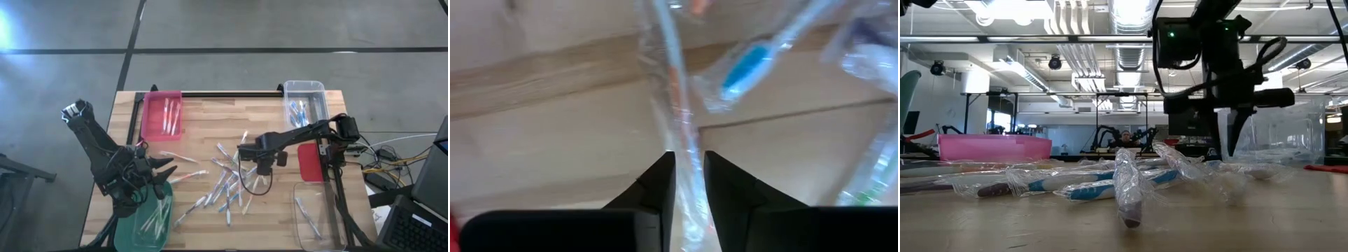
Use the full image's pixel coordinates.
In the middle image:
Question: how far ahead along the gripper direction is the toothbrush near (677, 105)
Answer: 2.4 centimetres.

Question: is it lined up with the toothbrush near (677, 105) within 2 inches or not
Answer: Yes.

